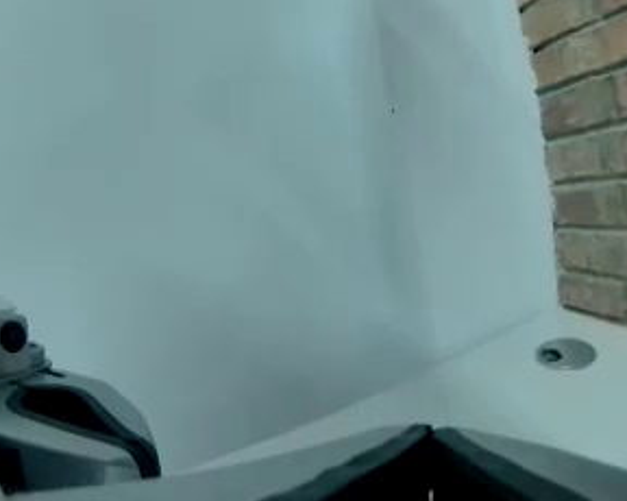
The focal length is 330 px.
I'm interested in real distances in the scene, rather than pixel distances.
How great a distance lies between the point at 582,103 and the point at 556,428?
1.140 feet

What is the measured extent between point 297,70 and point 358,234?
20.3 cm

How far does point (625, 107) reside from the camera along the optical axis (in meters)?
0.22

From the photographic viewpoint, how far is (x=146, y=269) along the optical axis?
38.3cm

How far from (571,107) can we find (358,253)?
0.31m

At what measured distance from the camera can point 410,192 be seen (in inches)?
13.61

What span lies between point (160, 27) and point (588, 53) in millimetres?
499

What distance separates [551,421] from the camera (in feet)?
0.67

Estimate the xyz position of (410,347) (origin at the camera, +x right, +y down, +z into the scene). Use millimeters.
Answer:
(117, 123, 392)

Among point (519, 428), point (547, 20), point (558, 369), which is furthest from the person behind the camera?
point (547, 20)

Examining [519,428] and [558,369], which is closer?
[519,428]

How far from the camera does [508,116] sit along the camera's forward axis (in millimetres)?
340

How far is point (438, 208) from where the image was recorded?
1.146 ft

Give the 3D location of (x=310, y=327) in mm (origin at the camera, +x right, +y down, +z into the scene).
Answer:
(-6, 90, 391)

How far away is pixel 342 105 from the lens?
369 millimetres

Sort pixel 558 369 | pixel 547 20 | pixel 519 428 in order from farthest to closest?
pixel 547 20 → pixel 558 369 → pixel 519 428

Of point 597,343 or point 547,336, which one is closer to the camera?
point 597,343

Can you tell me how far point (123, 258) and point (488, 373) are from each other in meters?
0.43

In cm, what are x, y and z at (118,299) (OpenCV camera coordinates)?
(-23.0, 5.3, 38.6)

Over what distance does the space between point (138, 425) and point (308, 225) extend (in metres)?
0.27

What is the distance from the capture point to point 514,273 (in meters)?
0.36

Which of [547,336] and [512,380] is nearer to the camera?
[512,380]

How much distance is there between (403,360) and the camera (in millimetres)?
393
